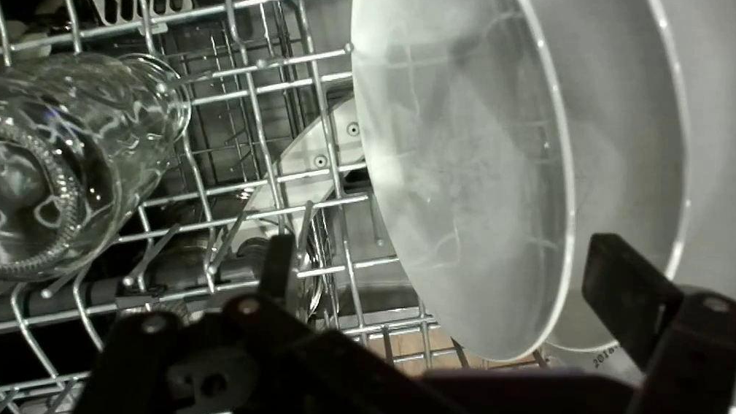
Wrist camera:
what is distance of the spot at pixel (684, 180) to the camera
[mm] 153 mm
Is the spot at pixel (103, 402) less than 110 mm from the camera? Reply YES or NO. YES
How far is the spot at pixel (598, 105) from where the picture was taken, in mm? 190 mm
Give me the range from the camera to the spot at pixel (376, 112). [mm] 311 mm
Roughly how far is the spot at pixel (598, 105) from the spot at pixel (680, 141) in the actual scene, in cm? 4.2 cm
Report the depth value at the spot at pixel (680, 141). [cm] 15.1 cm
